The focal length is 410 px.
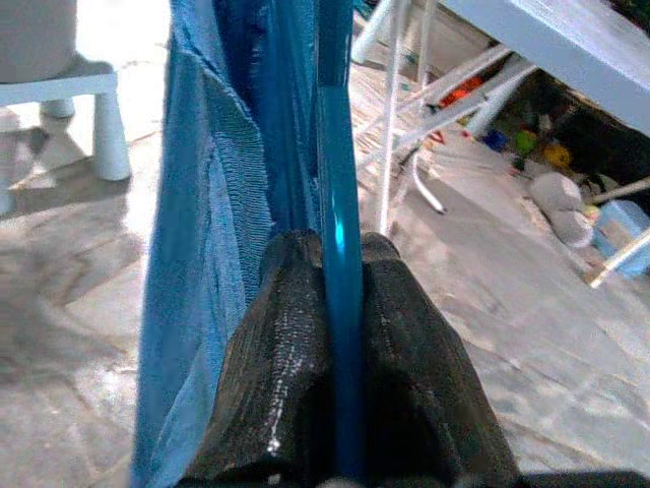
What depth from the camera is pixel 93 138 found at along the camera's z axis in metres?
0.953

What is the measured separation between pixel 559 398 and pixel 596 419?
0.417 ft

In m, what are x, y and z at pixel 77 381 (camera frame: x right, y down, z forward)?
(-0.446, 0.256, 0.749)

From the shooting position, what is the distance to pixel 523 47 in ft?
1.731

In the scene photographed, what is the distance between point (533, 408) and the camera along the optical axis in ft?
3.573

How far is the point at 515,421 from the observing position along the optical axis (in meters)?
1.034

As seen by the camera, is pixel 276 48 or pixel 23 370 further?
pixel 23 370

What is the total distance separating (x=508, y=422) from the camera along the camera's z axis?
1.025m

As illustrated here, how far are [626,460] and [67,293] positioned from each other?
56.67 inches

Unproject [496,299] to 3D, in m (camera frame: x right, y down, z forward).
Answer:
(0.545, 0.186, 1.303)

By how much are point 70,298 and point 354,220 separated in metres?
0.927

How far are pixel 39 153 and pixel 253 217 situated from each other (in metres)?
1.116

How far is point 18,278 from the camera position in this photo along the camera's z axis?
32.29 inches

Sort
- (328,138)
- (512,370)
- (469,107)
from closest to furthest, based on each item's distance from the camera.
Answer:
(328,138) → (469,107) → (512,370)

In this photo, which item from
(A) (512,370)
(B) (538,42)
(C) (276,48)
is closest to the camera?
(C) (276,48)

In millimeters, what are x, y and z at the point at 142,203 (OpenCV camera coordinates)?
(-446, -90, 1017)

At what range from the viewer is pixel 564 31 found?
53.1 cm

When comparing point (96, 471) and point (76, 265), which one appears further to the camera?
point (76, 265)

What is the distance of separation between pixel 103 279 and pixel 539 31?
89.2 cm

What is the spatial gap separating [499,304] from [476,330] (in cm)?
17.0

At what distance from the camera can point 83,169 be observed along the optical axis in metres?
1.012

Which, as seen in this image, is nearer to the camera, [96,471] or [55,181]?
[96,471]

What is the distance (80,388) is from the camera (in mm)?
744
